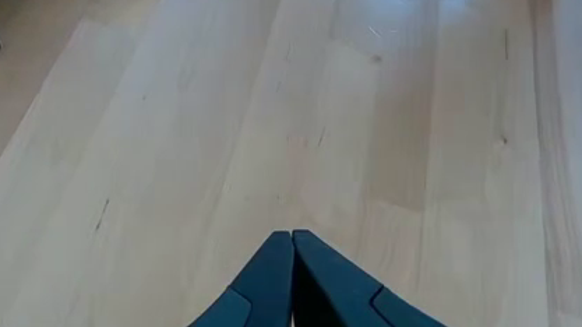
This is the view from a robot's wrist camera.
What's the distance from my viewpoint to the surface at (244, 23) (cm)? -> Approximately 36.5 cm.
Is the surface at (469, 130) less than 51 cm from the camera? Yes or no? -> Yes.
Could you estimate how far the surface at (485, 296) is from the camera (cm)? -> Approximately 31.3 cm.
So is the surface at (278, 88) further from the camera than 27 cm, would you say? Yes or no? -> Yes.
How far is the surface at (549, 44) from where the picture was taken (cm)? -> Approximately 44.8 cm.
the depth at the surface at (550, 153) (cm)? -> Approximately 38.6 cm.
